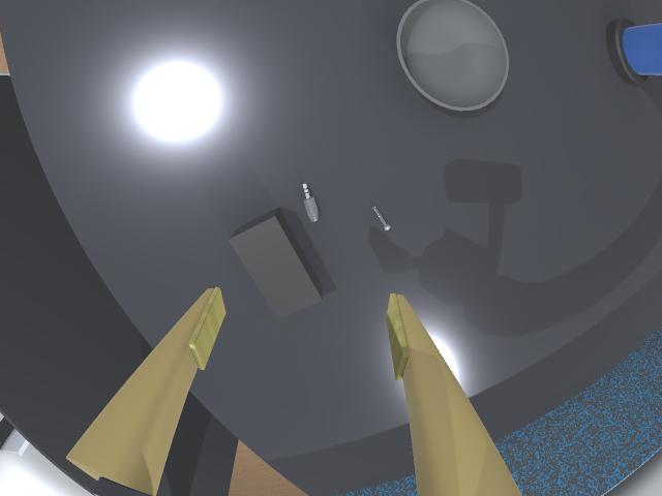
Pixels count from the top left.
What is the direct line distance between the bolt near (384, 222) and the bowl near (452, 53)? -> 6.9 inches
Pixel (344, 347) — depth? -> 13.6 inches
Where along the depth axis is the plug near (310, 205), counting from the camera? -> 10.8 inches
Depth order question: does pixel (608, 332) come after the bolt near (384, 222) going away from the camera? -> Yes
Assess if pixel (30, 436) is at a larger distance from the camera than pixel (252, 457). -> No
Give the depth of the bowl near (452, 53) relative to the camera. -> 9.1 inches
At what distance from the camera does pixel (148, 314) appear? -> 12.6 inches
Report the depth value at pixel (450, 181). -> 11.1 inches
